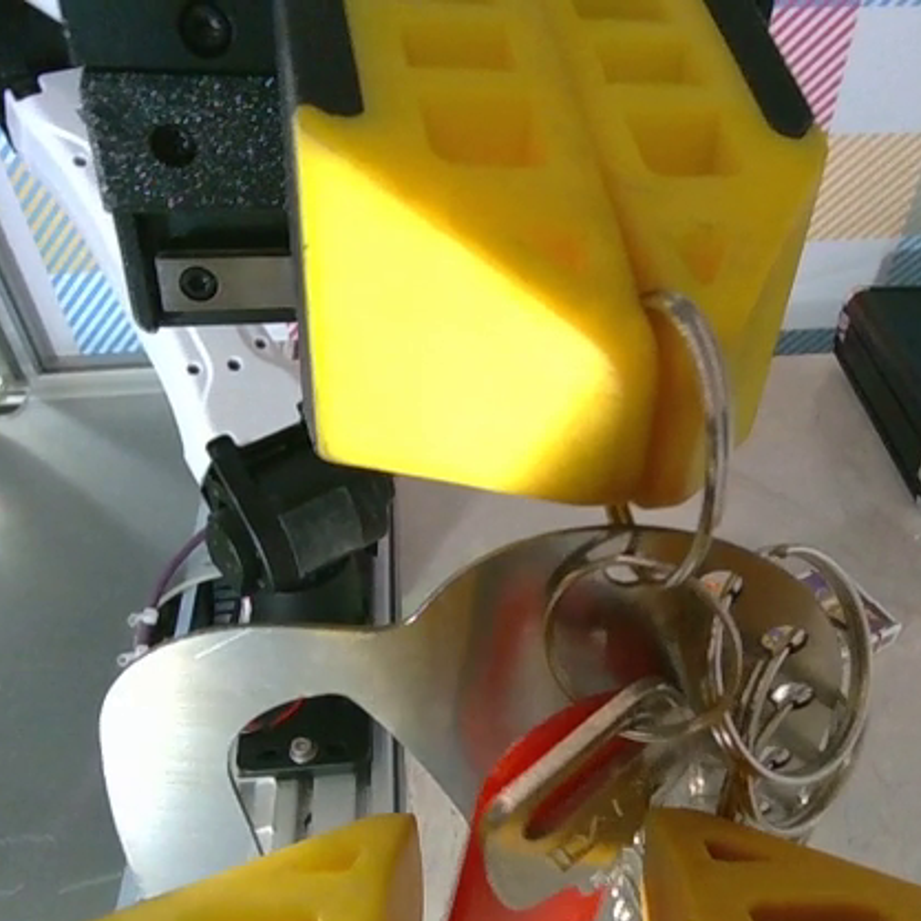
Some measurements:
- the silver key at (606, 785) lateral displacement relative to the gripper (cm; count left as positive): -0.8
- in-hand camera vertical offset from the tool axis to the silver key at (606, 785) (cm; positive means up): 1.0
